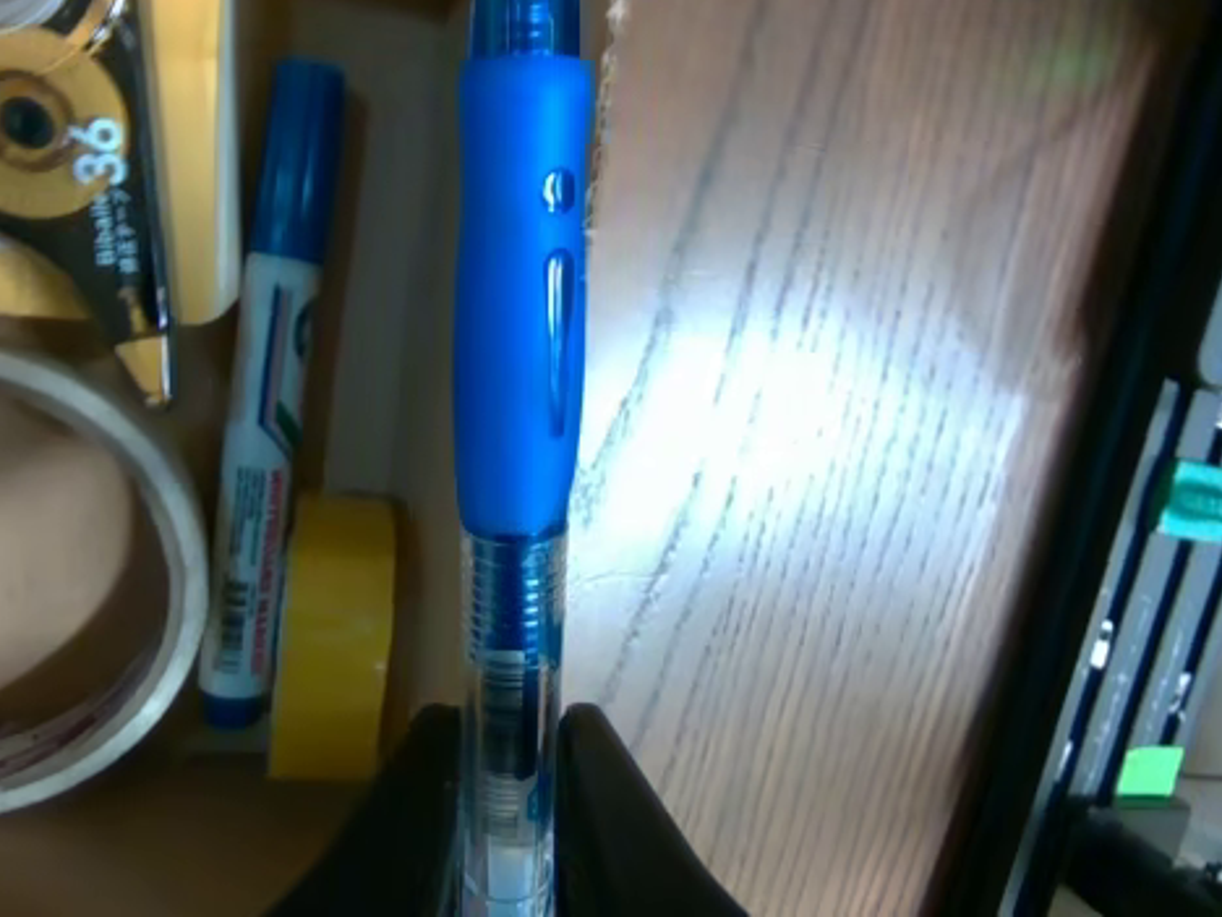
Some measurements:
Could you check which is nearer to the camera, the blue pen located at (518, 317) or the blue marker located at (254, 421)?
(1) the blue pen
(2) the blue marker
(1)
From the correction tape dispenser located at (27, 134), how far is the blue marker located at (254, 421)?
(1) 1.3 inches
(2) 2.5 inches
(2)
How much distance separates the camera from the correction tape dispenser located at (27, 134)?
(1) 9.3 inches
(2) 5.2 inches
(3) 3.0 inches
(2)
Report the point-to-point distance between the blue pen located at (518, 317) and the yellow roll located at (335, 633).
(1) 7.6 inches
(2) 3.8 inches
(2)
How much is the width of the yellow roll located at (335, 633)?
0.8 inches.
